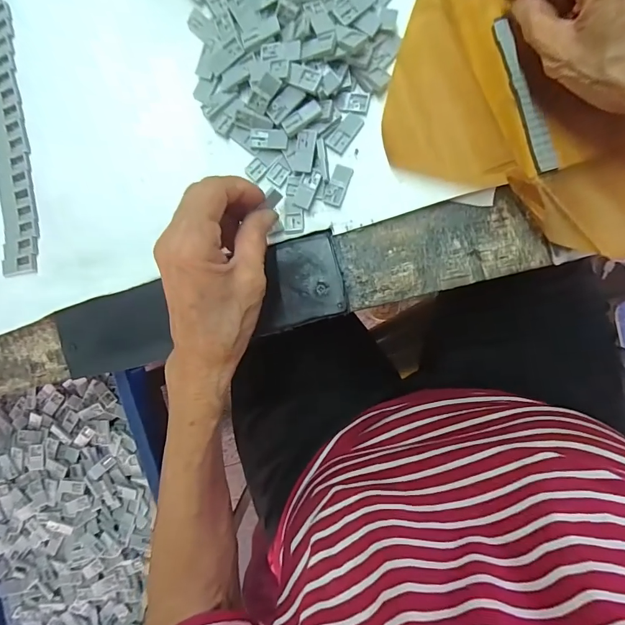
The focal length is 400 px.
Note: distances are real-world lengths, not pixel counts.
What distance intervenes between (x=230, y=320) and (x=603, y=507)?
0.216 metres

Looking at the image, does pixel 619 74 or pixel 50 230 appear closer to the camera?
pixel 619 74

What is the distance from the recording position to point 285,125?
0.268 meters

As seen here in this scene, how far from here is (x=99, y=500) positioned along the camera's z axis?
0.459 metres

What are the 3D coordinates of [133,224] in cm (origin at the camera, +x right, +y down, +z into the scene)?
(-13.9, -6.8, 29.9)

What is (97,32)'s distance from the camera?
297 millimetres

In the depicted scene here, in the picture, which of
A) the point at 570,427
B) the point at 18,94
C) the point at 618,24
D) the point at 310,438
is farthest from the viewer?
the point at 310,438

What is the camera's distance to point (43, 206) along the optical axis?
0.297 meters

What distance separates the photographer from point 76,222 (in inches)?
11.56

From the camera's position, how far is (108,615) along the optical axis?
1.580 feet

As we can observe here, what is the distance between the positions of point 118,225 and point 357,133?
0.629 feet

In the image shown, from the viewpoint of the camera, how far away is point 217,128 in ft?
0.931

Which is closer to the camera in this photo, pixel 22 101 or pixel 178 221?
pixel 178 221

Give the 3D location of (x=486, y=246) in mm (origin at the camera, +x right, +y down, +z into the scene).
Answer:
(121, -46, 281)

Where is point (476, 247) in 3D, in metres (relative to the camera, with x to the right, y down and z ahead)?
(0.114, -0.046, 0.281)

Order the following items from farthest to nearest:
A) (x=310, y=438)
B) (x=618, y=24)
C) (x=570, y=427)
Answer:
1. (x=310, y=438)
2. (x=570, y=427)
3. (x=618, y=24)

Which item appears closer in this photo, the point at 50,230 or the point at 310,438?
the point at 50,230

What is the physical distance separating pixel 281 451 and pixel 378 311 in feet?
1.949

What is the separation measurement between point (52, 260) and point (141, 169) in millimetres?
99

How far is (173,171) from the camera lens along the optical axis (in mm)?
294

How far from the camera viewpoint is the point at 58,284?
29.3 centimetres

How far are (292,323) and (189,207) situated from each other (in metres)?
0.108

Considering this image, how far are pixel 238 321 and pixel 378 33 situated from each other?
22.0 cm
